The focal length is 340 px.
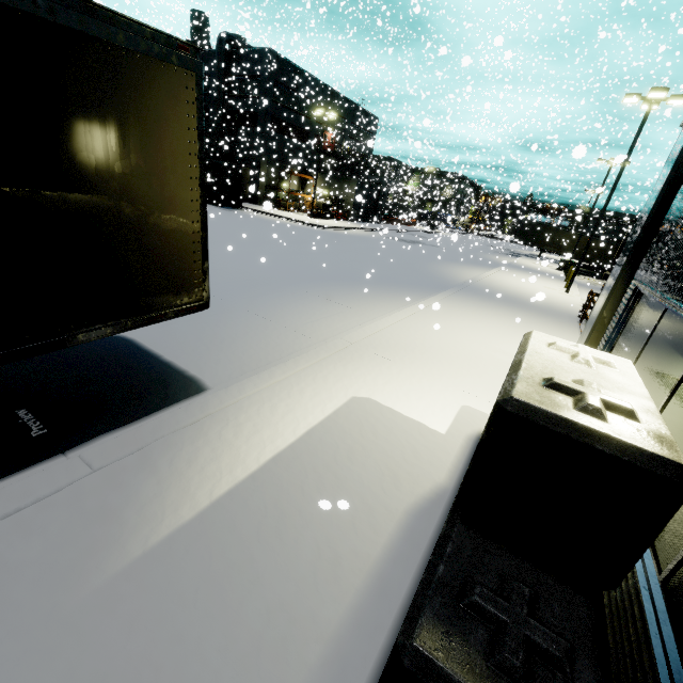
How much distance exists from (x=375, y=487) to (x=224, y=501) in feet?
5.22

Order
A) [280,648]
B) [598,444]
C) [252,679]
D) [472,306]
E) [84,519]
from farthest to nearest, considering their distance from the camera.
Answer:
1. [472,306]
2. [84,519]
3. [280,648]
4. [252,679]
5. [598,444]

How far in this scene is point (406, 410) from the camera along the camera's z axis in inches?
211

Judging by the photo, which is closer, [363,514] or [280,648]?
[280,648]

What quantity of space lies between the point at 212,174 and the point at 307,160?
16.5 m

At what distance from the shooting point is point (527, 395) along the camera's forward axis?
7.07 ft

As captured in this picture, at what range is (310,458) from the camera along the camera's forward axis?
13.3ft

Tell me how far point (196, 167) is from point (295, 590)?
4.32 meters

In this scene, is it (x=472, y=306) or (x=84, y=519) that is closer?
(x=84, y=519)

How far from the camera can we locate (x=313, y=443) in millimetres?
4285

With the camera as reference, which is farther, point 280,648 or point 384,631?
point 384,631

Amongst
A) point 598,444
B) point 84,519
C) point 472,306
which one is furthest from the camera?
point 472,306

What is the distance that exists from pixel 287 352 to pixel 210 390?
2103mm

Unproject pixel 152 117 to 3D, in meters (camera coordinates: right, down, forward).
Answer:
(-1.85, -2.18, 3.34)

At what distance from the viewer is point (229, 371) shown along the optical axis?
598 centimetres

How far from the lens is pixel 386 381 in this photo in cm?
614

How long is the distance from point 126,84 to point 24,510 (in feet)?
12.5

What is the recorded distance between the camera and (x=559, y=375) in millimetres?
2568

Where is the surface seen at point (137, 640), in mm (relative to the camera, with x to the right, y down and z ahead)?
(-1339, 1962, 2238)

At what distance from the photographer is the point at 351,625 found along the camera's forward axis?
2.54 metres

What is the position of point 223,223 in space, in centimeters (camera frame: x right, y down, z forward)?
(-792, -792, 2294)

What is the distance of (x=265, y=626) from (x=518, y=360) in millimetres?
2770

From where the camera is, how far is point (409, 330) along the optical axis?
8953 millimetres
